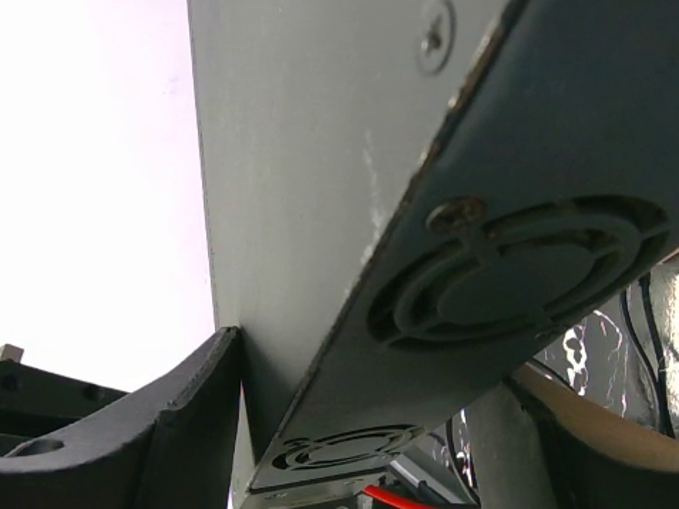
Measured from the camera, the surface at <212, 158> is 19.5 cm away.
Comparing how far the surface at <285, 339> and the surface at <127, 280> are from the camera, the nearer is the surface at <285, 339>.
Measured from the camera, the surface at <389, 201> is 4.9 cm away.
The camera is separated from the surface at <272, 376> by 10.4 cm.
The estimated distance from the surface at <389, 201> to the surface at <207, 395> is 6.7 cm.
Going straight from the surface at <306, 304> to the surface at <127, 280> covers 87.3 cm.
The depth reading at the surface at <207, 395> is 10.2 cm.
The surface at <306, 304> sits 7.7 cm from the camera.
